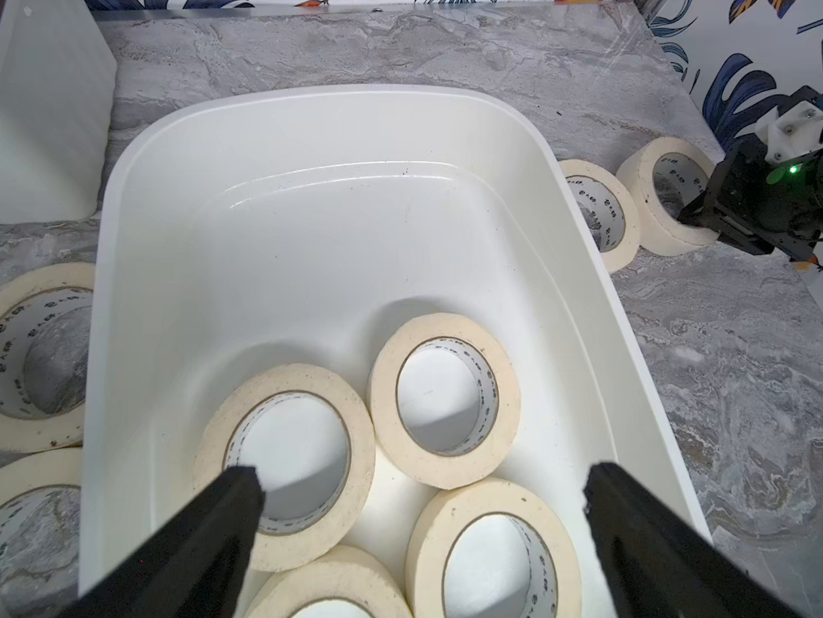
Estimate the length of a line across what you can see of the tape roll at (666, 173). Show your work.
Physical size ≈ 11.6 cm
Edges: (653, 140), (694, 249)
Size in pixels = √((694 − 653)² + (249 − 140)²) = 116 px
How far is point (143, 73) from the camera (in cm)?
36.6
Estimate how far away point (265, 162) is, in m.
0.33
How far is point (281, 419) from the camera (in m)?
0.29
